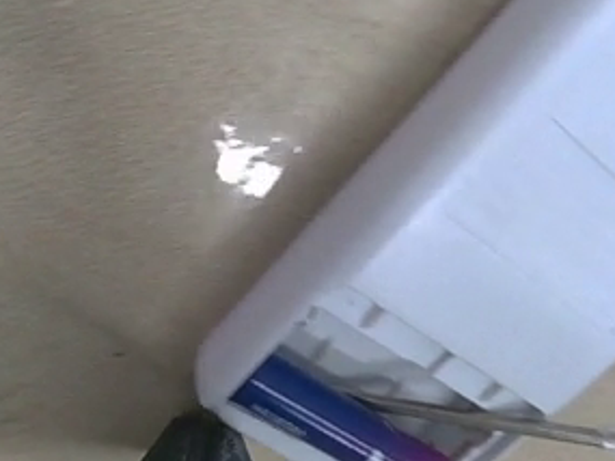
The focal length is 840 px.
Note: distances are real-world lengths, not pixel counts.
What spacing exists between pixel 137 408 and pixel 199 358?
1.6 centimetres

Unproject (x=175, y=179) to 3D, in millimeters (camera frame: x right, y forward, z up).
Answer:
(-19, 122, 7)

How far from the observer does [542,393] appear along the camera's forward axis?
138mm

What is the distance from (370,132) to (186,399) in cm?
5.5

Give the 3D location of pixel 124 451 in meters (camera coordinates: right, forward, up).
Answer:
(-0.033, 0.145, -0.039)

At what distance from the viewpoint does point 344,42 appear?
119 mm

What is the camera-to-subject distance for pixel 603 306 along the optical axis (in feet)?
0.428

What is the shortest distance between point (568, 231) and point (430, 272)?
0.020 m

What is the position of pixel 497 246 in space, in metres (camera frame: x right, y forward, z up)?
(0.027, 0.121, -0.002)

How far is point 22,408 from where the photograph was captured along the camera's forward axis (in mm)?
135

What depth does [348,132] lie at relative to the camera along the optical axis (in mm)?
126

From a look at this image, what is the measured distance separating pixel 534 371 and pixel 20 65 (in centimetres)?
9.0

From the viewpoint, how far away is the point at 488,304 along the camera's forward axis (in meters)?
0.126

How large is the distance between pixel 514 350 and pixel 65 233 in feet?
0.232

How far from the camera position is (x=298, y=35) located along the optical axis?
0.116m

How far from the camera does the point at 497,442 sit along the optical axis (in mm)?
147

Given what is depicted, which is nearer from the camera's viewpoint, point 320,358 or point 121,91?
point 121,91

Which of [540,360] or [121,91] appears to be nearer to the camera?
[121,91]

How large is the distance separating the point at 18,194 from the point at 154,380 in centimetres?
4.0

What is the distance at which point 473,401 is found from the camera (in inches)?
5.54

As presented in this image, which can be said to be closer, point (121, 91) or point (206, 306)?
point (121, 91)
